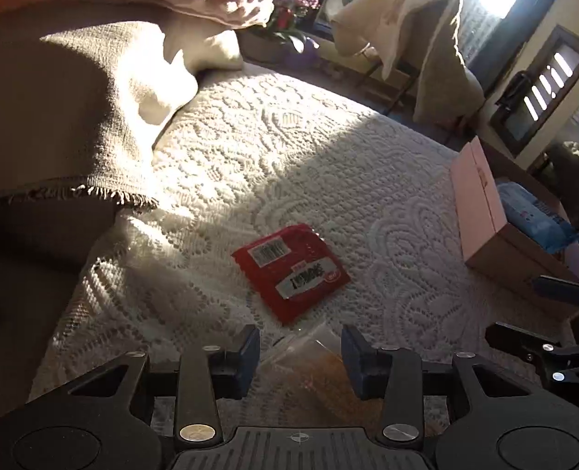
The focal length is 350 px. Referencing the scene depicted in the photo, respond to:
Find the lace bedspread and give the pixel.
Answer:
[279, 162]

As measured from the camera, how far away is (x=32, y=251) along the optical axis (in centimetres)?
23.8

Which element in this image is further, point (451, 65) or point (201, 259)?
point (451, 65)

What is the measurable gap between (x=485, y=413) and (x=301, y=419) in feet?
0.46

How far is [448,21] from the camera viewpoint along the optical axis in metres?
1.11

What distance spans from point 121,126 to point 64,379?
13.4 cm

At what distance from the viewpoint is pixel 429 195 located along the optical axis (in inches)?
15.09

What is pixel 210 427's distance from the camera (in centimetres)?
6.2

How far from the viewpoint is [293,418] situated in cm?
17.4

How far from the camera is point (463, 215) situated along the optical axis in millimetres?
366

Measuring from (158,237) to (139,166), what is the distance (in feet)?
0.19

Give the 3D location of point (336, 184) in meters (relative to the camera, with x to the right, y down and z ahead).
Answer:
(0.044, -0.049, 0.326)

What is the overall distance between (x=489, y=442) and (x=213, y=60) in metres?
0.40

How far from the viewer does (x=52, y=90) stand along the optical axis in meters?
0.14

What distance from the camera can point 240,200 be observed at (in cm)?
26.7

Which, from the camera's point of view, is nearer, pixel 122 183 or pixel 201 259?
pixel 122 183

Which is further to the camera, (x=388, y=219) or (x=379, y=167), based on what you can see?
(x=379, y=167)

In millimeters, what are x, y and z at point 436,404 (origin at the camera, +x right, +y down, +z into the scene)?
(104, 120, 208)
